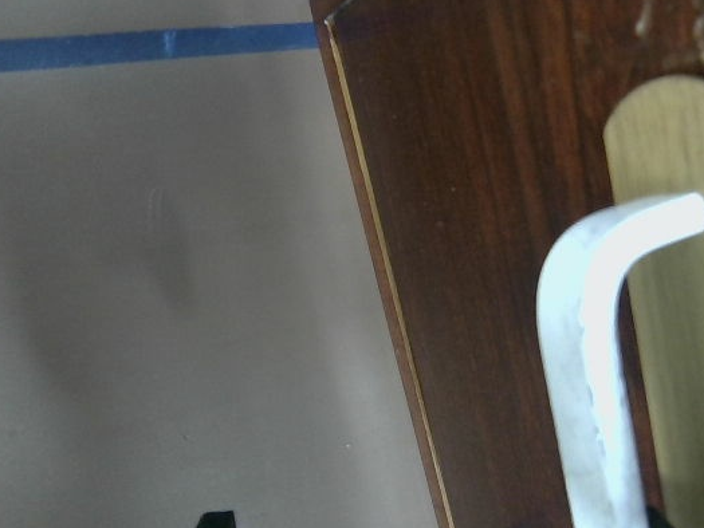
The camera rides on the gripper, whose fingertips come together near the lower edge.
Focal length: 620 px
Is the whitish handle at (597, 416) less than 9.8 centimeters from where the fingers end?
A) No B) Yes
B)
